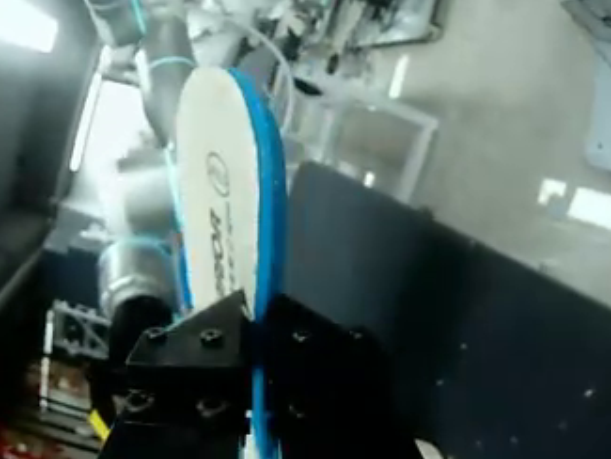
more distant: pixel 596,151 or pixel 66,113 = pixel 66,113
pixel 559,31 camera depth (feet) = 3.1
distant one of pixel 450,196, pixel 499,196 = pixel 450,196
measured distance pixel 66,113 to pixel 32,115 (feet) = 1.6
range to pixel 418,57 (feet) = 5.7
